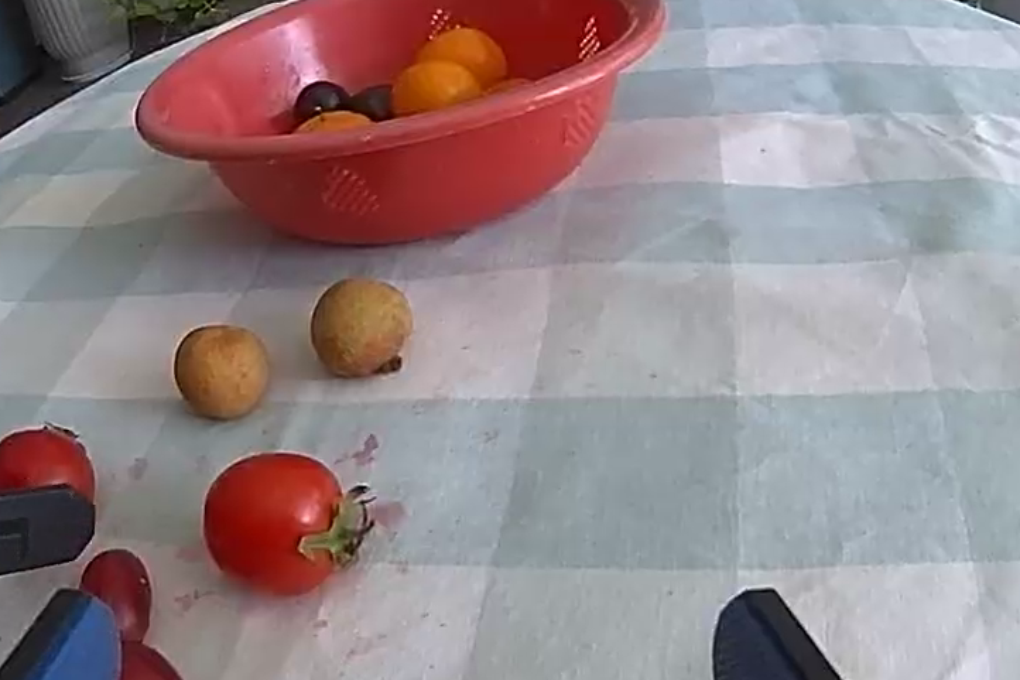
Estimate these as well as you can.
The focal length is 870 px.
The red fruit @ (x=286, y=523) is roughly 36mm across.
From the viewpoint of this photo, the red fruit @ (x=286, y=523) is 179mm away.
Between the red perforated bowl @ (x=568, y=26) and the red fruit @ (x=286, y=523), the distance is 254mm.
